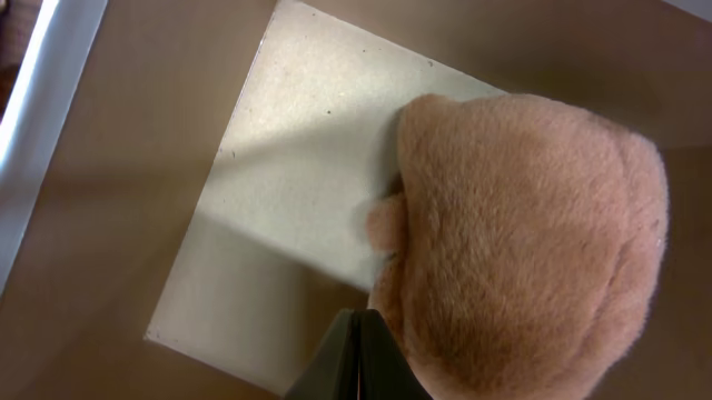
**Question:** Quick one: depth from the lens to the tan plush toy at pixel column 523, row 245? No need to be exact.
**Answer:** 9 cm

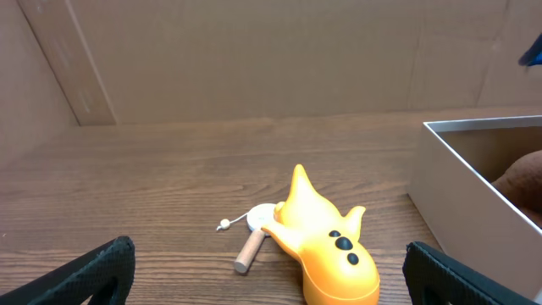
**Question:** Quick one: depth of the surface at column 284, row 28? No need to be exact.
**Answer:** 52 cm

